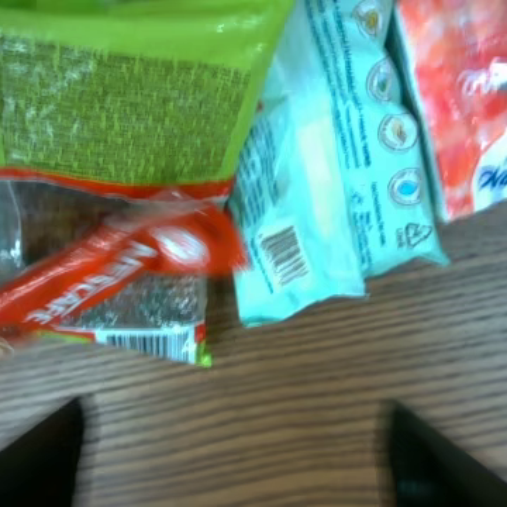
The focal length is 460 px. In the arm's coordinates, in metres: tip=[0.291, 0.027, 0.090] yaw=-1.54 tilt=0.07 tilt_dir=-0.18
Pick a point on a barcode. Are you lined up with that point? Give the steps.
Barcode: at (282, 247)
Where the gripper would land: (232, 269)
Error right in the image ≈ 0.018 m
Error up in the image ≈ 0.008 m
Image right, in the arm's axes = (cos(yaw), sin(yaw)) = (cos(-1.54), sin(-1.54)) = (0.031, -1.000)
Image up, in the arm's axes = (-sin(yaw), cos(yaw)) = (1.000, 0.031)
Move = error right × image right + error up × image up = 0.018 × (0.031, -1.000) + 0.008 × (1.000, 0.031) = (0.009, -0.018) m
Target = tip + move = (0.291, 0.027) + (0.009, -0.018) = (0.300, 0.009) m
Length of the move = √(0.009² + (-0.018)²) = 0.02012 m
Lined up (within 0.02 m)? 0.02012 ≥ 0.02, so no
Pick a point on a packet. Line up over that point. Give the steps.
Packet: at (485, 49)
Where the gripper would land: (232, 269)
Error right in the image ≈ 0.072 m
Error up in the image ≈ 0.075 m
Image right, in the arm's axes = (cos(yaw), sin(yaw)) = (cos(-1.54), sin(-1.54)) = (0.031, -1.000)
Image up, in the arm's axes = (-sin(yaw), cos(yaw)) = (1.000, 0.031)
Move = error right × image right + error up × image up = 0.072 × (0.031, -1.000) + 0.075 × (1.000, 0.031) = (0.077, -0.070) m
Target = tip + move = (0.291, 0.027) + (0.077, -0.070) = (0.368, -0.043) m
Length of the move = √(0.077² + (-0.070)²) = 0.104 m
Lined up already (within 0.02 m)? 0.104 ≥ 0.02, so no
